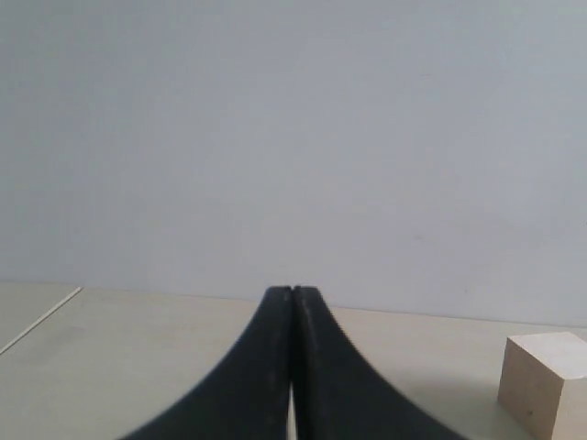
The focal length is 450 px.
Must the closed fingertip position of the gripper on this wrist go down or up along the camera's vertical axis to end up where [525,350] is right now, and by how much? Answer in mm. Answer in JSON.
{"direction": "down", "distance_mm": 122}

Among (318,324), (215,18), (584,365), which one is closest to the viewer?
(318,324)

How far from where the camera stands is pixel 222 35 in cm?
62.4

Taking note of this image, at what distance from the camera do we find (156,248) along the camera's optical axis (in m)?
0.713

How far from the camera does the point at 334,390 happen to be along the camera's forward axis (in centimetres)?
7.1

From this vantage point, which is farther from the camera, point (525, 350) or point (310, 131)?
point (310, 131)

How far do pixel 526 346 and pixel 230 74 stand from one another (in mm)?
492

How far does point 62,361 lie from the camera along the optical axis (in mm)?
536

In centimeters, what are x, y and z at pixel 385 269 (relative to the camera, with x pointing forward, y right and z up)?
(68.9, 14.3, -10.6)

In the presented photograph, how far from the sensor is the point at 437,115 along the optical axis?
626mm

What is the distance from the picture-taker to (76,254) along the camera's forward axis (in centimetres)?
72.7

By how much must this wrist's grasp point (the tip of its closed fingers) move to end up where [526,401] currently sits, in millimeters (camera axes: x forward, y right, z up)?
(341, 235, -173)

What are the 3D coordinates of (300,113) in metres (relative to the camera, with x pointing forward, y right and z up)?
(0.641, 0.012, 0.123)

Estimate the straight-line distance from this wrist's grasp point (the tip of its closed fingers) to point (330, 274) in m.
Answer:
0.588

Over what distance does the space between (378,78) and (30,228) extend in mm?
582

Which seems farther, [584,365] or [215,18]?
[215,18]

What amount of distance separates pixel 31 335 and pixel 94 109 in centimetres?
32.0

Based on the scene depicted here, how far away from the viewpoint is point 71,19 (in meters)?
0.636

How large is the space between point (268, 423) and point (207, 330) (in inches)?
23.20

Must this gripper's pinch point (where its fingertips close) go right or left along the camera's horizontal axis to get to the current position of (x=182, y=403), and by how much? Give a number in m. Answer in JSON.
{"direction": "left", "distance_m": 0.018}

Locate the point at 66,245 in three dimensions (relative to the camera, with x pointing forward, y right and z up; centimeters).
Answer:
(72.5, -35.8, -7.3)

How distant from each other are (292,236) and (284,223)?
0.023 metres

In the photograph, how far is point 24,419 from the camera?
44.1cm

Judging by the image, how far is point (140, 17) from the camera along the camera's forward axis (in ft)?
2.058

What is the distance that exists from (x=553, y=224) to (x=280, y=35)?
46.8 cm

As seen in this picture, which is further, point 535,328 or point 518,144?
point 535,328

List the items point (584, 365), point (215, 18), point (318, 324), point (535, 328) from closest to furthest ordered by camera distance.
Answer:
point (318, 324), point (584, 365), point (215, 18), point (535, 328)
